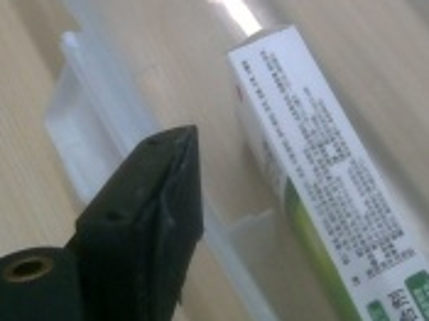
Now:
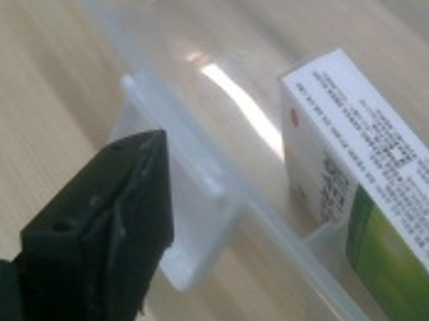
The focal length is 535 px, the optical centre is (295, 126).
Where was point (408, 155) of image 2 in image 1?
[342, 153]
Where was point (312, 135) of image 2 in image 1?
[253, 116]
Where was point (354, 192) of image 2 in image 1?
[285, 181]
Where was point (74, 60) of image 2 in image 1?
out of view
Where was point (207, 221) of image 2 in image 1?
hidden
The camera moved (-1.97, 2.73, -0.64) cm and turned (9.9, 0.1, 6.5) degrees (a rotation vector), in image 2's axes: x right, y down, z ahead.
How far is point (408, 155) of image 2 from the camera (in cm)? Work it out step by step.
Same point in image 1: (342, 153)
Lens distortion: small
Corrected for the turn = (342, 153) rotated by (-9.9, -0.1, -6.5) degrees = (350, 242)
Parallax in y = 242 - 155 = 87 px
Pixels from centre = 242 - 126 = 116 px
Depth = (focal length * move down - pixels from centre * move ahead) / parallax = (535 * 2.73 - 116 * (-0.64)) / 87 = (1460.55 - (-74.24)) / 87 = 1534.79 / 87 = 17.6 cm
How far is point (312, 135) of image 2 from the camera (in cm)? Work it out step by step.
Same point in image 1: (253, 116)
Lens distortion: small
Corrected for the turn = (253, 116) rotated by (-9.9, -0.1, -6.5) degrees = (256, 214)
Parallax in y = 214 - 135 = 79 px
Pixels from centre = 214 - 126 = 88 px
Depth = (focal length * move down - pixels from centre * move ahead) / parallax = (535 * 2.73 - 88 * (-0.64)) / 79 = (1460.55 - (-56.32)) / 79 = 1516.87 / 79 = 19.2 cm
